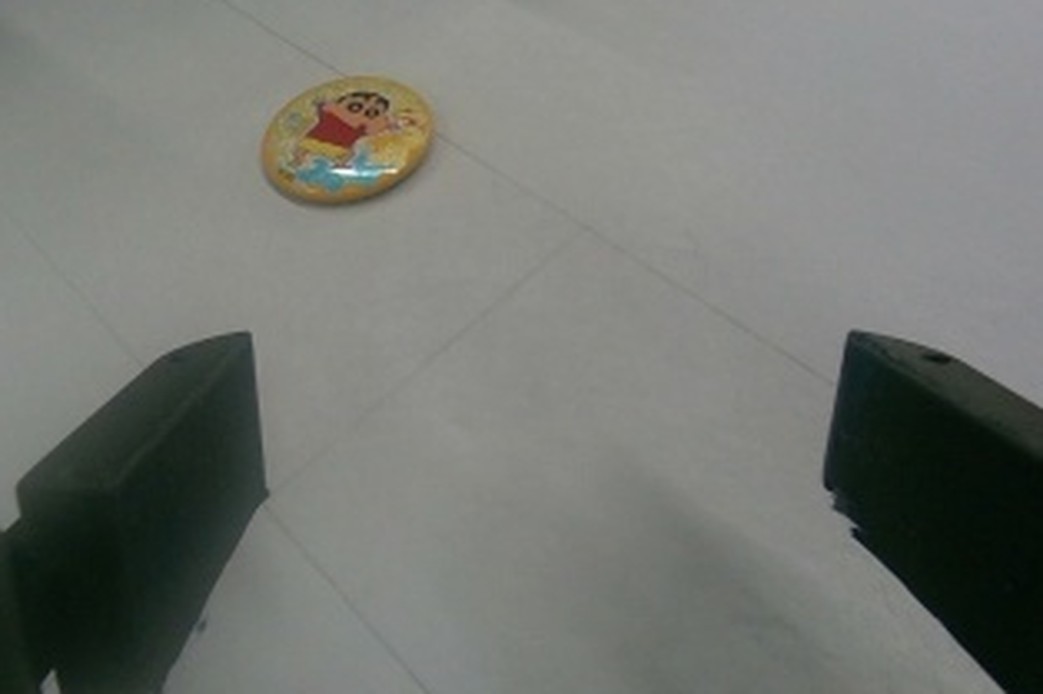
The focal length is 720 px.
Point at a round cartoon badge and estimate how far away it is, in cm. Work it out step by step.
Pixel: (347, 134)
Opposite edges: (264, 139), (430, 139)
Span in pixels = 430 - 264 = 166 px
Real span ~ 4.3 cm
Depth = focal length * real span / span in pixels = 720 * 4.3 / 166 = 18.7 cm
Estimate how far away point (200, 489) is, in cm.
7.7
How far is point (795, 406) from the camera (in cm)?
14.0
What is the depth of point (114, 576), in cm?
6.2
